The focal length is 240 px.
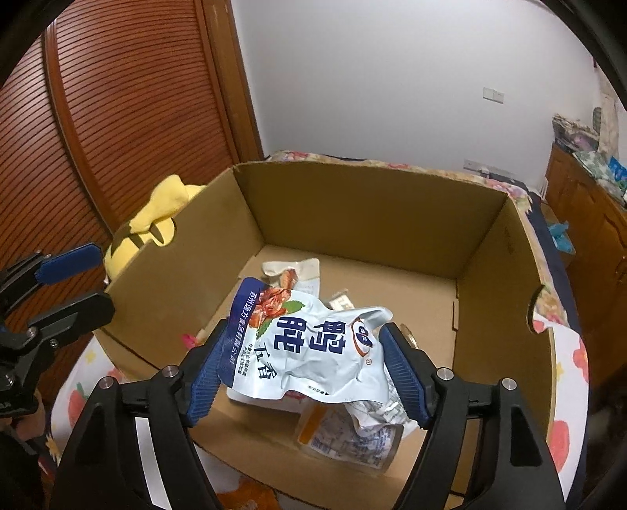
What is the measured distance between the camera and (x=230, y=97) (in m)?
0.93

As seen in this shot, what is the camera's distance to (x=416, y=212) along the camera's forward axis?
0.721 feet

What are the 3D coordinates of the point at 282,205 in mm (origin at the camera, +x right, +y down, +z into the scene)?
(-30, -66, 287)

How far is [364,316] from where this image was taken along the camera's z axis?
4.59 inches

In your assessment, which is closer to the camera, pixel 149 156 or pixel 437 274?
pixel 437 274

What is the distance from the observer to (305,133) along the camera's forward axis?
6.241ft

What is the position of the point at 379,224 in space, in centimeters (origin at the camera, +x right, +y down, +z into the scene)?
(7.8, -3.8, 24.9)

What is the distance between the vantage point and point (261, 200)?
0.30 meters

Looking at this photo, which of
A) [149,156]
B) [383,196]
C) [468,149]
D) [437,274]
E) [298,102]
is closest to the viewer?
[383,196]

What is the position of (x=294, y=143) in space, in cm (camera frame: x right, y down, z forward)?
(-11.1, -105.4, 200.9)

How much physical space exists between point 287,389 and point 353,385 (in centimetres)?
3.0

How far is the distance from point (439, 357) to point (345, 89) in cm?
190.1

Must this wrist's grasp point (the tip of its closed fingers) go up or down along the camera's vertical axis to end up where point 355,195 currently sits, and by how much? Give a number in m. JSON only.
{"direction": "up", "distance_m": 0.103}

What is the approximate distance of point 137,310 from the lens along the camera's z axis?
18.2 centimetres

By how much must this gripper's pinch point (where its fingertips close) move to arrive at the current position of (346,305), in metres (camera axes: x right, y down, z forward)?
(0.039, 0.009, 0.109)

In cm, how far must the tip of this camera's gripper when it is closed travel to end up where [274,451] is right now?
13.4

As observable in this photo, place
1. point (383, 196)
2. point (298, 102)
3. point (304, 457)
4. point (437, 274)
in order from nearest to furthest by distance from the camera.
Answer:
point (304, 457)
point (383, 196)
point (437, 274)
point (298, 102)

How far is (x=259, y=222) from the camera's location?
324 mm

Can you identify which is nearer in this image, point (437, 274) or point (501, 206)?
point (501, 206)

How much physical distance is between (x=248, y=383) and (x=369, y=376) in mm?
56

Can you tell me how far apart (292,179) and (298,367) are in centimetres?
20.7

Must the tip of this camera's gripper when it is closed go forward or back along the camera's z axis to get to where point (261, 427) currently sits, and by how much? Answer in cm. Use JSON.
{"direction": "forward", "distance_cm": 4.4}

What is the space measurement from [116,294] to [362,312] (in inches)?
7.89

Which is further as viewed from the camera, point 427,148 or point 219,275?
point 427,148

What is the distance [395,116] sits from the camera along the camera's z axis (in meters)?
1.50

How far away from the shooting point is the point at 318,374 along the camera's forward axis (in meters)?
0.10

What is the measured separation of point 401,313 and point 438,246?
82mm
